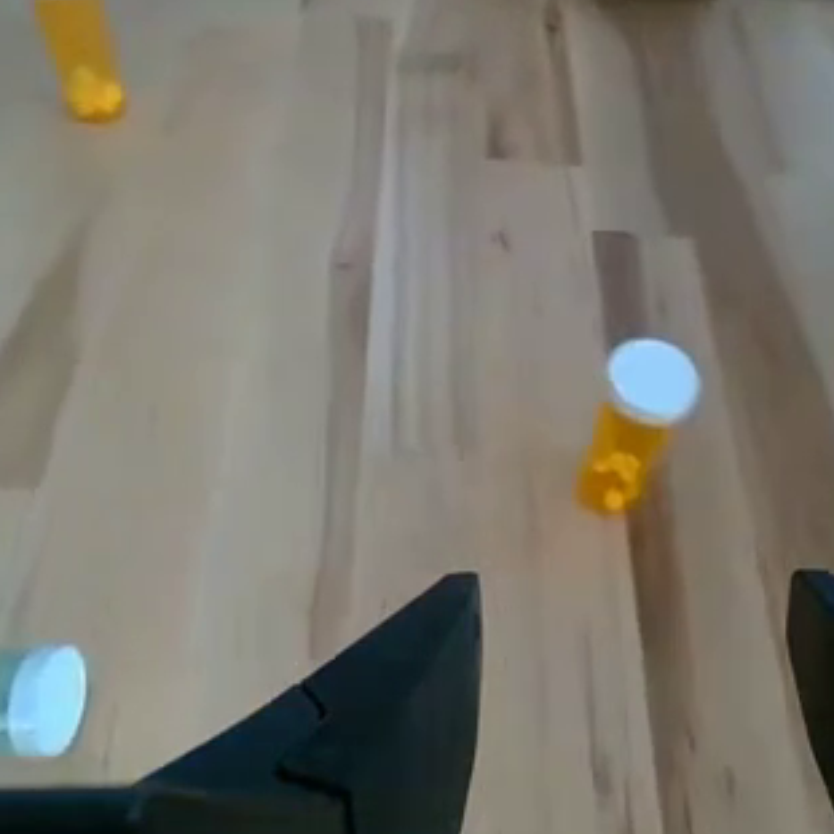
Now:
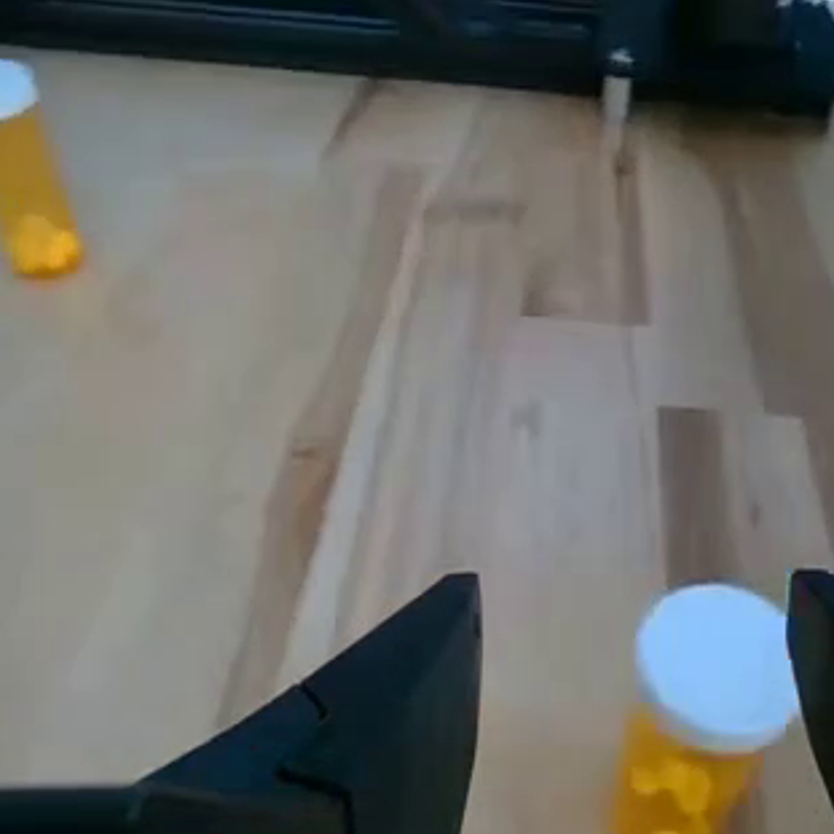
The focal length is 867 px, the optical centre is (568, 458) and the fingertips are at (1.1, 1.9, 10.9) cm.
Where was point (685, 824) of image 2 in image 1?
[624, 487]
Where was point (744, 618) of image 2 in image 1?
[665, 361]
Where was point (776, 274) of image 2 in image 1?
[675, 123]
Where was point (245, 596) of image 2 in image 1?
[327, 368]
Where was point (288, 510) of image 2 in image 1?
[342, 306]
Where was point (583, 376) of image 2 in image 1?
[537, 208]
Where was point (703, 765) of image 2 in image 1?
[633, 453]
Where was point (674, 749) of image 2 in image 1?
[620, 432]
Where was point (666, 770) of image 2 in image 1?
[611, 458]
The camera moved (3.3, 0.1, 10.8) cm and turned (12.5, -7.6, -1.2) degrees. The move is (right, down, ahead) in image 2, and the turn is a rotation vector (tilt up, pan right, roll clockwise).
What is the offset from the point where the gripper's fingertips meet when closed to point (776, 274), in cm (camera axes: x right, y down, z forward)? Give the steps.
Match in image 1: (675, 123)
Lens distortion: small
Without the rotation = (675, 123) rotated by (-12.5, 7.6, 1.2) degrees = (790, 324)
Shift in y = 324 - 274 = 50 px
Pixels from centre = 324 - 458 = -134 px
Depth = (focal length × move down - pixels from centre × move ahead) / shift = (867 × 0.1 - (-134) × 10.8) / 50 = (86.7 - (-1447.2)) / 50 = 1533.9 / 50 = 30.7 cm
Right of the camera = (x - centre x) × depth / focal length = (776 - 568) × 30.7 / 867 = 7.4 cm
Down from the camera = (y - centre y) × depth / focal length = (274 - 458) × 30.7 / 867 = -6.5 cm
Offset = (right, down, depth) - fingertips = (7.4, -6.5, 30.7) - (1.1, 1.9, 10.9) = (6.3, -8.4, 19.8) cm
Is that point where the fingertips would close? no
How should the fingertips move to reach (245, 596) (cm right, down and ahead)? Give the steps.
Match in image 1: (327, 368)
Lens distortion: small
Without the rotation = (327, 368) rotated by (-12.5, 7.6, 1.2) degrees = (447, 554)
Shift in x = 447 - 245 = 202 px
Pixels from centre = 447 - 568 = -121 px
Depth = (focal length × move right - pixels from centre × move ahead) / shift = (867 × 3.3 - (-121) × 10.8) / 202 = (2861.1 - (-1306.8)) / 202 = 4167.9 / 202 = 20.6 cm
Right of the camera = (x - centre x) × depth / focal length = (245 - 568) × 20.6 / 867 = -7.7 cm
Down from the camera = (y - centre y) × depth / focal length = (596 - 458) × 20.6 / 867 = 3.3 cm
Offset = (right, down, depth) - fingertips = (-7.7, 3.3, 20.6) - (1.1, 1.9, 10.9) = (-8.8, 1.4, 9.7) cm
Is that point where the fingertips would close? no
